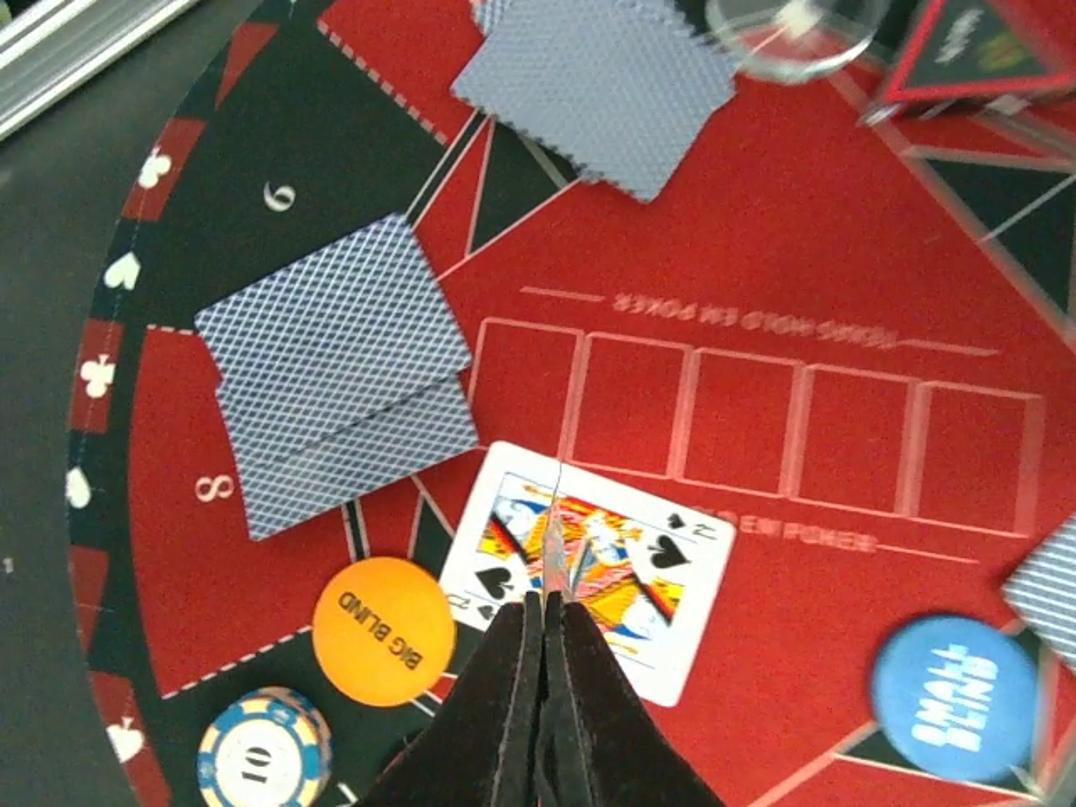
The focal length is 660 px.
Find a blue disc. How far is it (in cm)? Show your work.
Position in the image: (954, 688)
Edges: (871, 698), (1036, 698)
Span in the image = 1036 - 871 = 165 px
Real span ≈ 4.8 cm
Distance from the camera = focal length × real span / span in the image = 660 × 4.8 / 165 = 19.2 cm
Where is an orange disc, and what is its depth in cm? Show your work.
Position in the image: (382, 617)
Edges: (384, 559), (384, 705)
Span in the image = 705 - 559 = 146 px
Real span ≈ 4.8 cm
Distance from the camera = focal length × real span / span in the image = 660 × 4.8 / 146 = 21.7 cm
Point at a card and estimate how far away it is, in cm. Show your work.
Position in the image: (644, 555)
Edges: (460, 527), (707, 618)
Span in the image = √((707 - 460)² + (618 - 527)²) = 263 px
Real span ≈ 8.6 cm
Distance from the camera = focal length × real span / span in the image = 660 × 8.6 / 263 = 21.6 cm
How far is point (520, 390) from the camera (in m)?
0.230
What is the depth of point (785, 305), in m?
0.224
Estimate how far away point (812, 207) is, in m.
0.227
